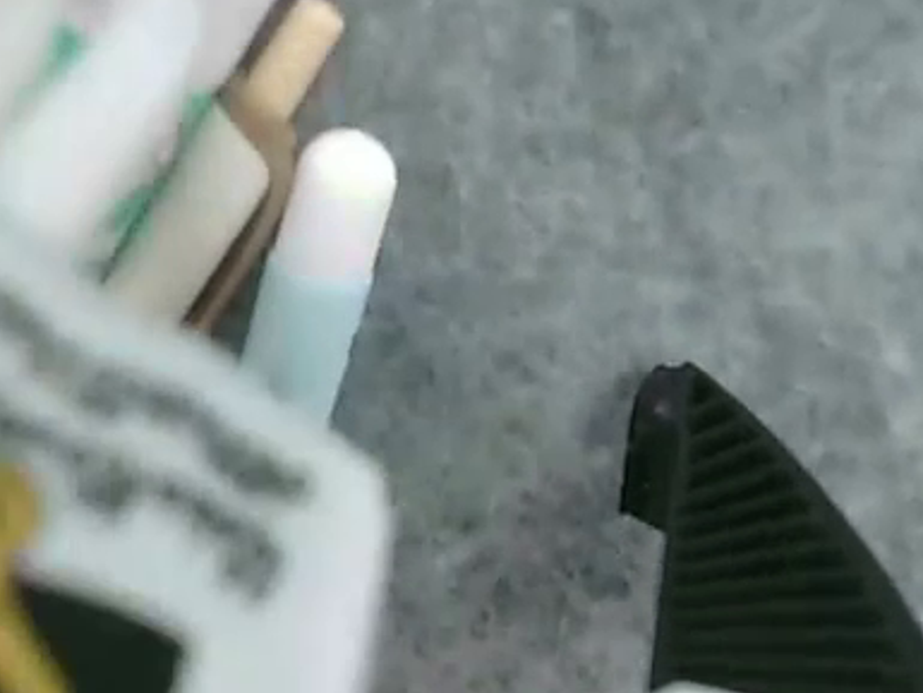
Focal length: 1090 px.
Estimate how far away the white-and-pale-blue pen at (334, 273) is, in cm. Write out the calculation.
Actual size ≈ 1.1 cm
Edge pixels: (270, 254), (371, 284)
Apparent size = √((371 - 270)² + (284 - 254)²) = 105 px
Depth = focal length × actual size / apparent size = 1090 × 1.1 / 105 = 11.4 cm
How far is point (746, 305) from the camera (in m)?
0.12
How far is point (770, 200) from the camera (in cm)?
11.2
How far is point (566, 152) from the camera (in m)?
0.11
